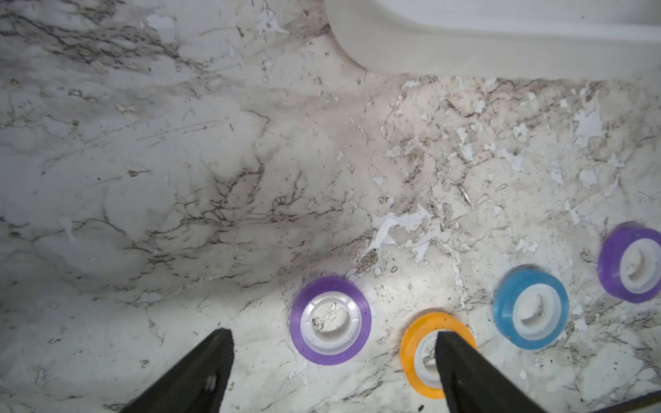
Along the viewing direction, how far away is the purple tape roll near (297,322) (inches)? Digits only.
5.9
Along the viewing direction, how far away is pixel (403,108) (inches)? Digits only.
6.1
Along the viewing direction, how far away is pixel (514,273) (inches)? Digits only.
6.8
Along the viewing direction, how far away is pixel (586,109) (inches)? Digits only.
6.7
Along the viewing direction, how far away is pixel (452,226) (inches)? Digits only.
6.5
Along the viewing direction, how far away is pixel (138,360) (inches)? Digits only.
5.7
